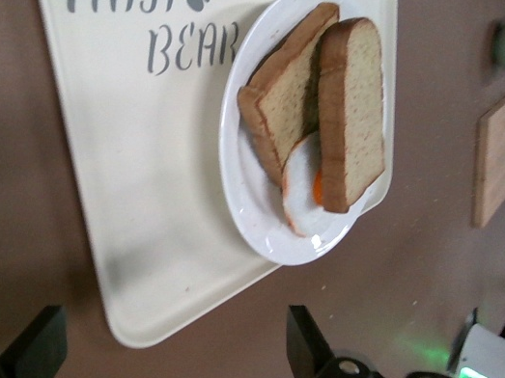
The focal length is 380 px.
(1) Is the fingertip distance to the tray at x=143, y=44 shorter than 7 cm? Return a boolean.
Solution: false
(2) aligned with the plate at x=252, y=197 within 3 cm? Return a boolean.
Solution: false
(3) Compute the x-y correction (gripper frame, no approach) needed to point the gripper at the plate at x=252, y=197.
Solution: 5.0 cm right and 3.1 cm up
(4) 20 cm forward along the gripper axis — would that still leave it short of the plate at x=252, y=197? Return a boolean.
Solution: false
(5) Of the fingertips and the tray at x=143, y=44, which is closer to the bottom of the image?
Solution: the fingertips
